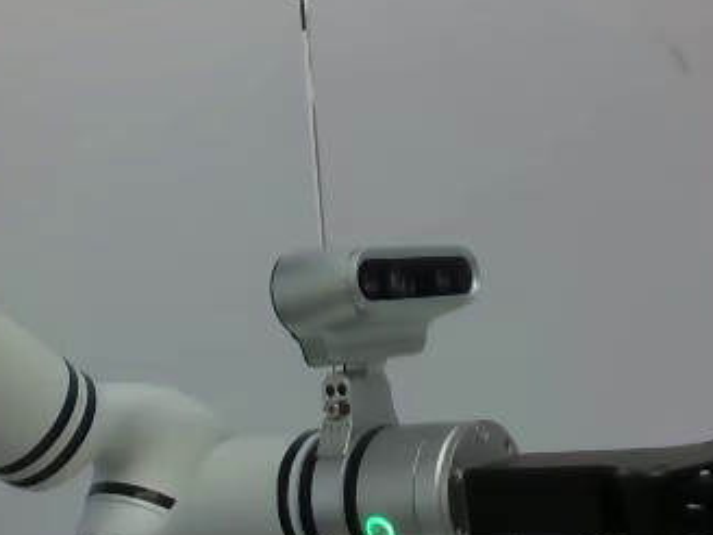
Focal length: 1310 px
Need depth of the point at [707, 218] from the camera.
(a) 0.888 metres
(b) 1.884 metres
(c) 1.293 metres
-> a
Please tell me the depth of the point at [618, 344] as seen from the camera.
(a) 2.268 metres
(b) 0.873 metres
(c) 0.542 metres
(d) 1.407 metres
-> b
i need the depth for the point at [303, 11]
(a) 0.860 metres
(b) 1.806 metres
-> a
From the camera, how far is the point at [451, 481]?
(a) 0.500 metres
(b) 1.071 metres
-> a
